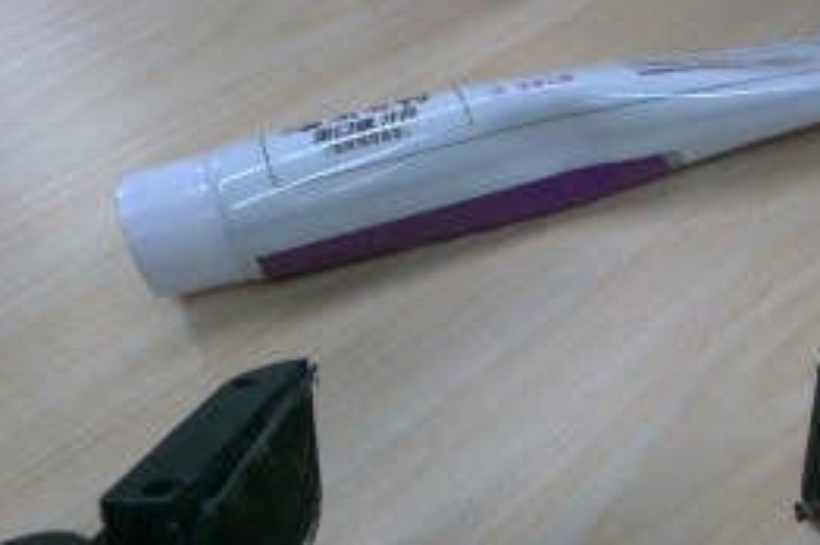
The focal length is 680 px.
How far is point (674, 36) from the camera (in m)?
0.209
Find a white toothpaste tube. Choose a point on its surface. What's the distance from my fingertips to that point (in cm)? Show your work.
Where the fingertips would meet: at (568, 393), depth ≈ 11.4 cm
White toothpaste tube: at (474, 145), depth ≈ 15.0 cm
Forward = object depth - fingertip depth = 15.0 - 11.4 = 3.6 cm
Right of the fingertips ≈ -1.8 cm
Down from the fingertips ≈ -5.2 cm
Straight-line distance = √(forward² + right² + down²) = √(3.6² + (-1.8)² + (-5.2)²) = 6.6 cm
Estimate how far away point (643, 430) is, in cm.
14.1
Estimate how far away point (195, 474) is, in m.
0.067
